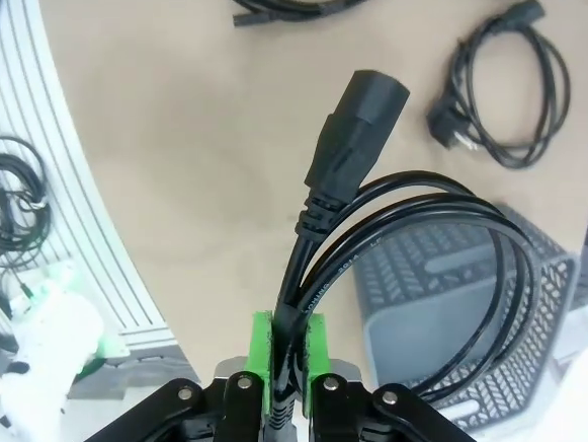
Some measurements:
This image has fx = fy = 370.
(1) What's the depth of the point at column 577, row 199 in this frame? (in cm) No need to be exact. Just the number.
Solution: 38
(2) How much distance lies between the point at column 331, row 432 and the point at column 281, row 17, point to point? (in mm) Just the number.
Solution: 295
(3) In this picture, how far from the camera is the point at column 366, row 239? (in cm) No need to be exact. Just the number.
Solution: 12
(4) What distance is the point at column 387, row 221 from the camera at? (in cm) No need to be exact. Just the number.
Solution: 12
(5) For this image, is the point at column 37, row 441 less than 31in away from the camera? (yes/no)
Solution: yes
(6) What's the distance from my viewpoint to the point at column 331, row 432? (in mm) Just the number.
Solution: 79
